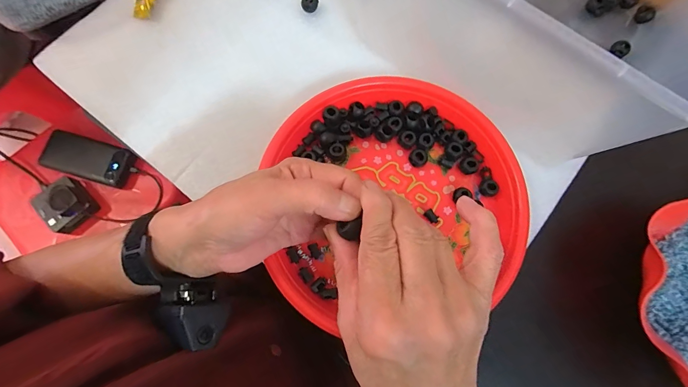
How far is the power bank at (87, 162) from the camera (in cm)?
61.6
